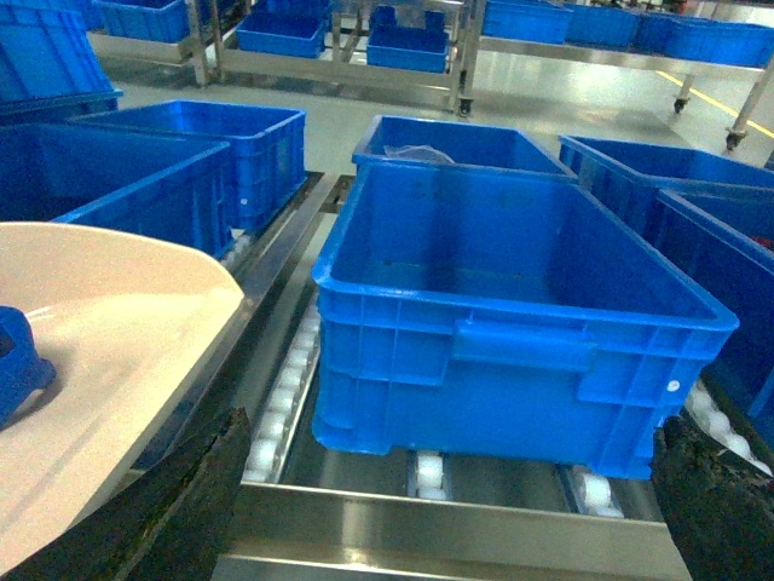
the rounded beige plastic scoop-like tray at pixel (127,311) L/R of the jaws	Left
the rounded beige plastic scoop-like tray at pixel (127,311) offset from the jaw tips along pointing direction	17.3cm
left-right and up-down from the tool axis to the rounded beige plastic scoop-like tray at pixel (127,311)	Left by 17.8cm, down by 8.3cm
